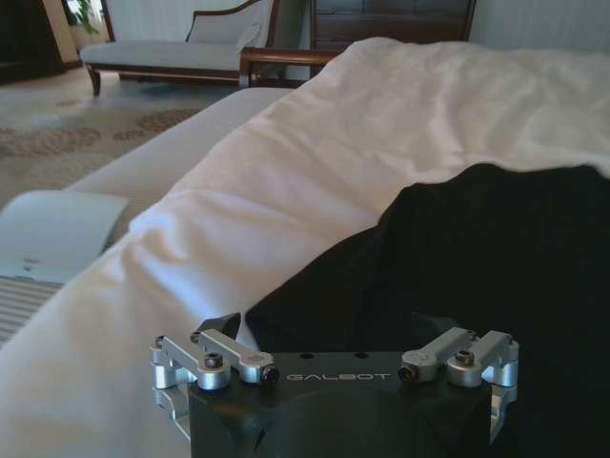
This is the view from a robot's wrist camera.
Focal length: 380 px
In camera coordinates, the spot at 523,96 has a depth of 66.8 cm.
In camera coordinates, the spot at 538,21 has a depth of 274.6 cm.
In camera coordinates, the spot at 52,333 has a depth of 18.4 cm.
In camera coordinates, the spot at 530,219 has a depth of 30.8 cm.
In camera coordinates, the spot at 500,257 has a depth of 27.5 cm.
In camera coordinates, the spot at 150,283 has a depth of 22.5 cm.
